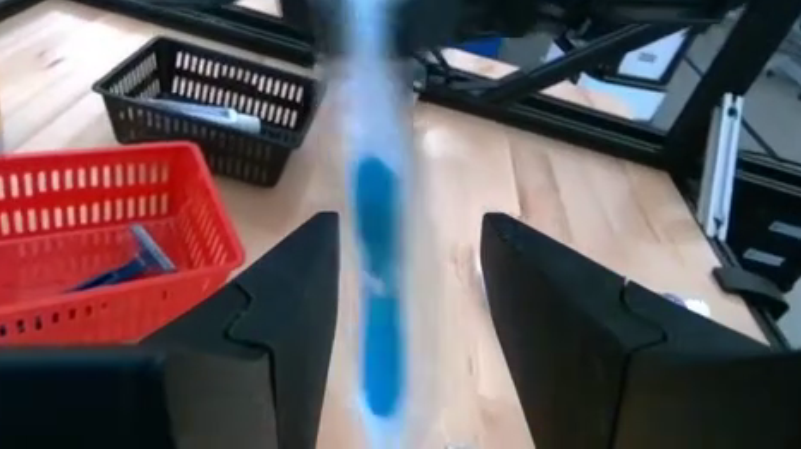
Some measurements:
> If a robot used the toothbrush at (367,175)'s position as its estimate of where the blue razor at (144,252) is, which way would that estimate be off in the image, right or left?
Right.
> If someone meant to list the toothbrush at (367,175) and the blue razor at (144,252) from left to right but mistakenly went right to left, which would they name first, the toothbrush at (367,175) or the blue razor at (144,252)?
The toothbrush.
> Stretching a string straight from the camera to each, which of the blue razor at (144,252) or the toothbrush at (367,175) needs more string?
The blue razor.
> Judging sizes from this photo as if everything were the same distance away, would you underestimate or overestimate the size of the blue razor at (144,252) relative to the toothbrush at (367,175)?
Underestimate.
